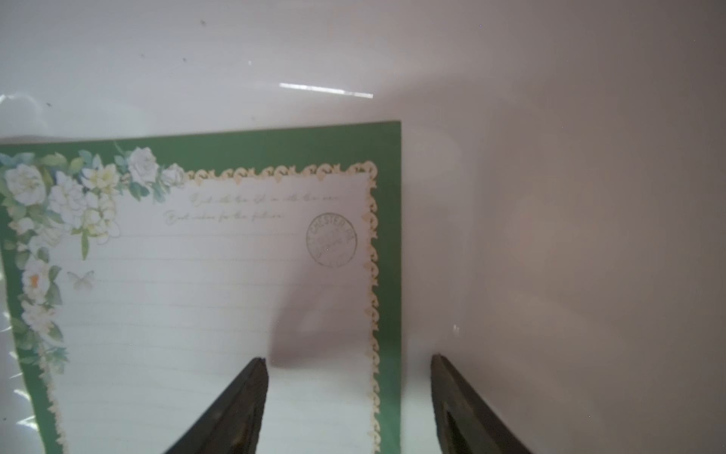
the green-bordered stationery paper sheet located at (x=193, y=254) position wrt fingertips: 6.4 centimeters left; 3.3 centimeters up; 2.4 centimeters forward.
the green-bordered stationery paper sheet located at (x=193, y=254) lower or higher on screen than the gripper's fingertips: Higher.
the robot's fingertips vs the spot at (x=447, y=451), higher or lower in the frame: Higher.
